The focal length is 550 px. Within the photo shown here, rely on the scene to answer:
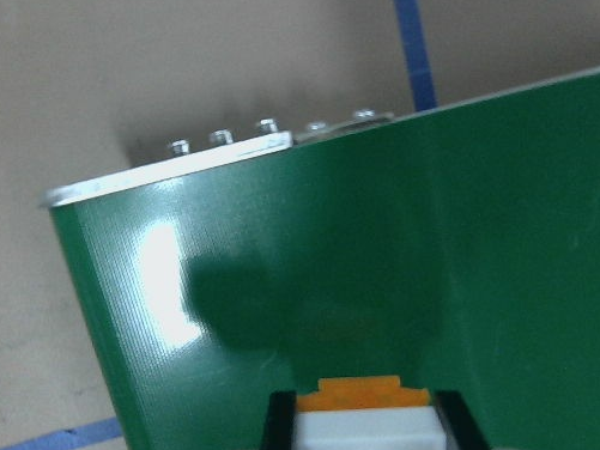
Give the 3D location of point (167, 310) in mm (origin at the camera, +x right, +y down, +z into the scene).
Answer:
(-43, 27, 180)

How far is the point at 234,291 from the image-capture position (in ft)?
0.591

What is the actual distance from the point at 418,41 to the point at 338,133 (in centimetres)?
8.8

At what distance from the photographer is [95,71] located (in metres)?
0.234

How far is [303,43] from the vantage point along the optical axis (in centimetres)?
23.6

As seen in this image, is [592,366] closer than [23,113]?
Yes

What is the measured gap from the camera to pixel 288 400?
0.151m

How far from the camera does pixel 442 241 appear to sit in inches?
7.10

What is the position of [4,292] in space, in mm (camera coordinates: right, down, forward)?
(-129, 30, 247)

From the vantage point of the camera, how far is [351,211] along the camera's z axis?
0.178 m

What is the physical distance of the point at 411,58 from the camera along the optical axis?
0.783 feet

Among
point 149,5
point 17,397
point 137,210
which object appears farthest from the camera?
point 17,397

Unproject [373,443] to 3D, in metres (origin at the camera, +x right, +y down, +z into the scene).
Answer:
(0.017, 0.052, 0.131)

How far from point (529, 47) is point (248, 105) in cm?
12.7

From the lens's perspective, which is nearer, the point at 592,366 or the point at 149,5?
the point at 592,366

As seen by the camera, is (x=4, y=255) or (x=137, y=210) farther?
(x=4, y=255)

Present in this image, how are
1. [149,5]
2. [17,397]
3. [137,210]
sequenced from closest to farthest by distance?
[137,210] < [149,5] < [17,397]

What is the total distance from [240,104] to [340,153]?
0.080 meters

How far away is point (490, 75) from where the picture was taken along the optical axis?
0.241 meters

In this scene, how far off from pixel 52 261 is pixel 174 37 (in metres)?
0.110

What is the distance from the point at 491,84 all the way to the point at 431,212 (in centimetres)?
9.6

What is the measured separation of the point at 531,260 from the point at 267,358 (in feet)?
0.307

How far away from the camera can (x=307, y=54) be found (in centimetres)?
23.7
